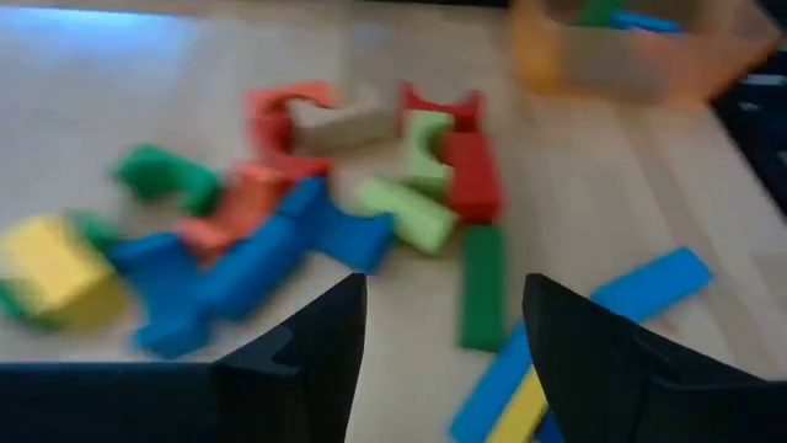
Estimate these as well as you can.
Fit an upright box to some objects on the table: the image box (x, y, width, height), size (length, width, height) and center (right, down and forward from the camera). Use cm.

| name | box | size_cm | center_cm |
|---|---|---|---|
| blue rectangular block | [196, 215, 111, 105] | [6.1, 2.8, 2.8] | [-7.6, 2.9, 22.4] |
| red rectangular block | [443, 132, 60, 92] | [6.1, 3.2, 3.0] | [4.9, -2.4, 26.5] |
| red arch block | [248, 81, 90, 101] | [8.3, 5.9, 3.0] | [-6.6, -5.5, 27.7] |
| light green block | [405, 111, 49, 87] | [6.3, 3.2, 3.1] | [2.3, -4.0, 27.4] |

